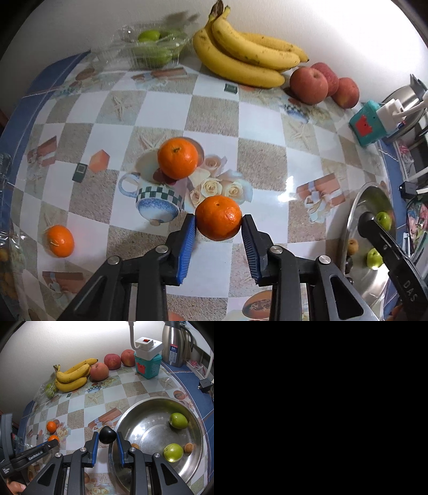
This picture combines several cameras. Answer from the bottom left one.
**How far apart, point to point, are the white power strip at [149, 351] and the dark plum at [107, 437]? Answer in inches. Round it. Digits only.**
9

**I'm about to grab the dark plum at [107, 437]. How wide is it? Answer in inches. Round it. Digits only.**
1

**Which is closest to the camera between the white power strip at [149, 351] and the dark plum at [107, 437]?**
dark plum

